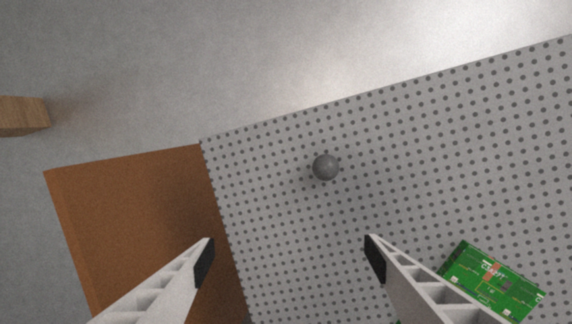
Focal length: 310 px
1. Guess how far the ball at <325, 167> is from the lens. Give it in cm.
42.9 centimetres
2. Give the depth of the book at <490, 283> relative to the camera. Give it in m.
0.427 metres
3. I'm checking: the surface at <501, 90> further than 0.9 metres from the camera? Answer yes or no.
No
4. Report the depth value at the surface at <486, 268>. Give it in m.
0.425 metres
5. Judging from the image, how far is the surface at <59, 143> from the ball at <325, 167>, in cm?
174.7 centimetres
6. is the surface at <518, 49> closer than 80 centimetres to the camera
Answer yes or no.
Yes
